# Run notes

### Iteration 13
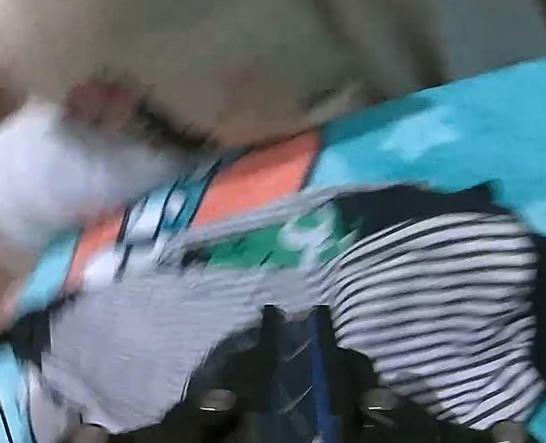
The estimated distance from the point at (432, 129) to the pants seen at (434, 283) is 14.3 centimeters.

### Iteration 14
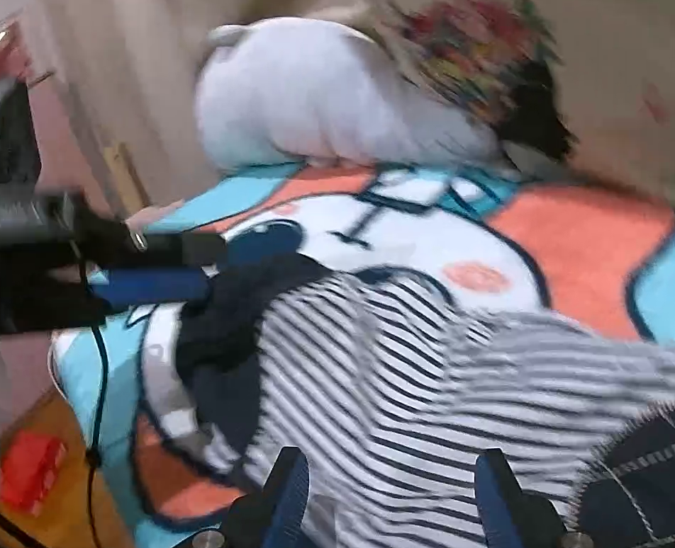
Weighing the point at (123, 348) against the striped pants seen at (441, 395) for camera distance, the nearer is the striped pants seen at (441, 395).
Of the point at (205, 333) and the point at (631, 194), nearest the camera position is the point at (205, 333).
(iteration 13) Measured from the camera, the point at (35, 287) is 59.2 centimeters away.

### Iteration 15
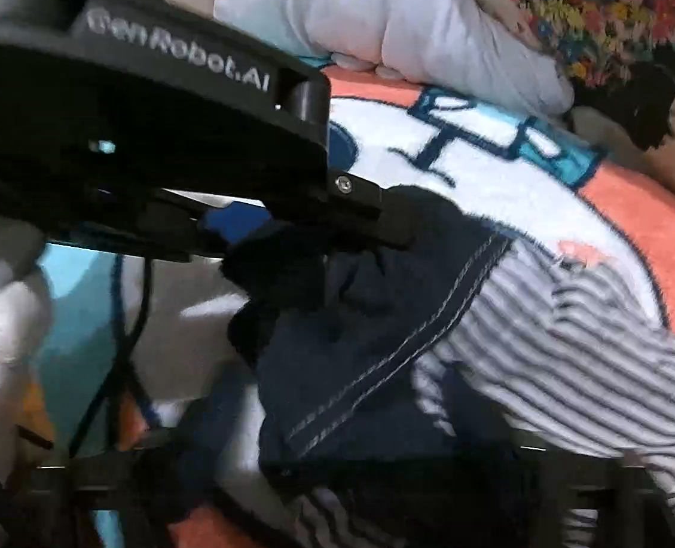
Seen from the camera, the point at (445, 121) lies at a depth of 26.0 centimeters.
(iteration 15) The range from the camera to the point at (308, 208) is 9.2 centimeters.
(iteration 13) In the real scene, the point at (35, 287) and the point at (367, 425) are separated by 65.7 centimeters, point to point.
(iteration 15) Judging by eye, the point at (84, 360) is 13.7 centimeters from the camera.
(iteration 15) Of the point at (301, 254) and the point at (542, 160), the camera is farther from the point at (542, 160).
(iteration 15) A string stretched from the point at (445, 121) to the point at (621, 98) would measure 14.3 centimeters.
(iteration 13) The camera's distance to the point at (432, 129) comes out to 26.6 centimeters.
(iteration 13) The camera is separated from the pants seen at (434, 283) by 16.2 centimeters.
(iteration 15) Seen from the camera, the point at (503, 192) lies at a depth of 19.9 centimeters.
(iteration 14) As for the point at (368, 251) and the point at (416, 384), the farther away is the point at (368, 251).
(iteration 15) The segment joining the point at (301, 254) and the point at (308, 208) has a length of 2.8 centimeters.
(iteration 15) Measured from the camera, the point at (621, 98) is 18.0 centimeters away.
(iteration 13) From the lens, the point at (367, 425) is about 7.6 centimeters away.
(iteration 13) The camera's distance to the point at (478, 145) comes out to 23.3 centimeters.
